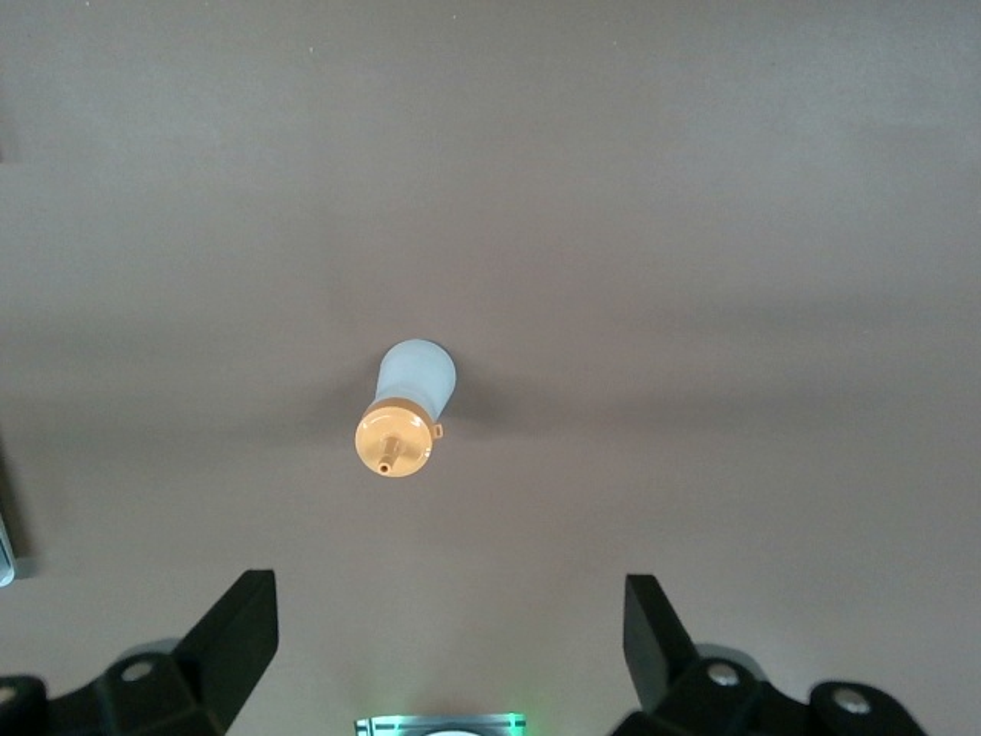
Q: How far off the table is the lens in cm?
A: 53.4
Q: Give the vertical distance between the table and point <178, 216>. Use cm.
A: 0.0
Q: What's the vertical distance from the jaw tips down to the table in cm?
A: 39.4
